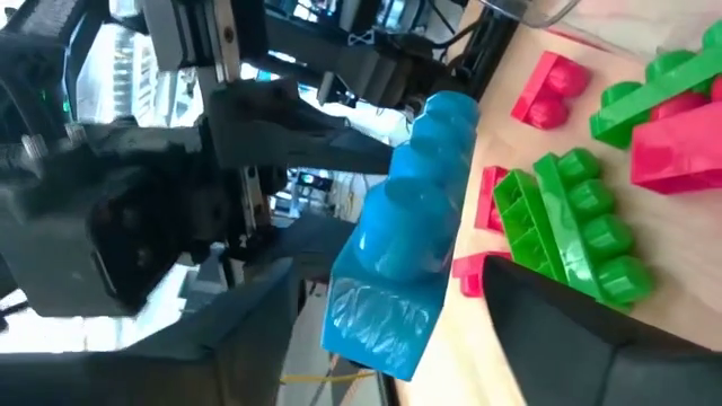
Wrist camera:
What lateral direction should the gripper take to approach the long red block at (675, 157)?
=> Right.
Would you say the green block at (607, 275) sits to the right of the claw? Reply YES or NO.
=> YES.
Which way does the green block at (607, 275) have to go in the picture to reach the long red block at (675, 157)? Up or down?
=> Up.
